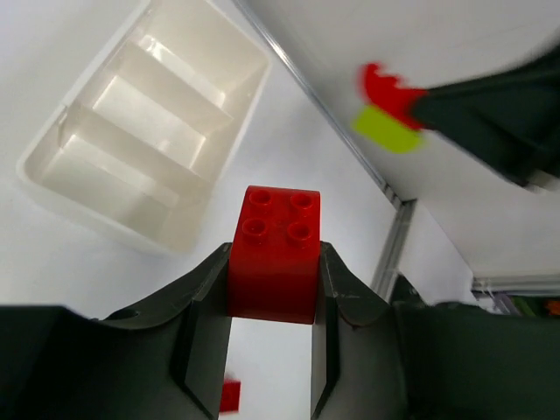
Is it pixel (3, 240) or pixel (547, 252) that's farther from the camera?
Pixel (547, 252).
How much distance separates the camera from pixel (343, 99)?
63.5 centimeters.
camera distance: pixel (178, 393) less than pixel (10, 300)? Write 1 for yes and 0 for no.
1
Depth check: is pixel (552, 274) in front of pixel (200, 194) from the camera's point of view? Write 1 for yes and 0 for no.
0
